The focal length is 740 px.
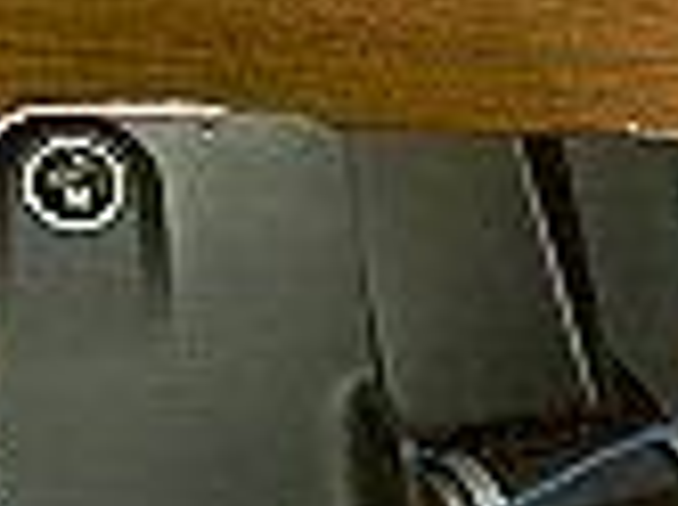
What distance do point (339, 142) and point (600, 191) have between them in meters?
0.221

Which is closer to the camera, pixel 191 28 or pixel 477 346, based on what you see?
pixel 477 346

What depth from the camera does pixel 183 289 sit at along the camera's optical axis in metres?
0.467

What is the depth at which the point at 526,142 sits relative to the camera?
631 mm

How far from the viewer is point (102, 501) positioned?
1.396 ft

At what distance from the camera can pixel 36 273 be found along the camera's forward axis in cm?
44.4

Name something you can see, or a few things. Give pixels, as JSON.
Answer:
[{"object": "thin blue cable", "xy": [616, 452]}]

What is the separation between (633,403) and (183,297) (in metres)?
0.336

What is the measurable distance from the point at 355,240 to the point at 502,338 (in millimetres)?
144

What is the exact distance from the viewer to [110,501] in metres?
0.426

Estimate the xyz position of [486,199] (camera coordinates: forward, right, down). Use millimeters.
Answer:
(601, 121, -44)

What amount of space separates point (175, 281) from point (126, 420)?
0.281 feet

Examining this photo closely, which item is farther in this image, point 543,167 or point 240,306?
point 543,167

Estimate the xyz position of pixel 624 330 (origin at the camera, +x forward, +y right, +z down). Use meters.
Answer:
(0.555, 0.224, 0.060)

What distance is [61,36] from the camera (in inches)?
30.38

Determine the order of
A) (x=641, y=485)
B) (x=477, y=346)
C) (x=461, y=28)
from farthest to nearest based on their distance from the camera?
(x=461, y=28) > (x=477, y=346) > (x=641, y=485)

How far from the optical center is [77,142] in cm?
45.8

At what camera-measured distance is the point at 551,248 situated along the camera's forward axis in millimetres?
596
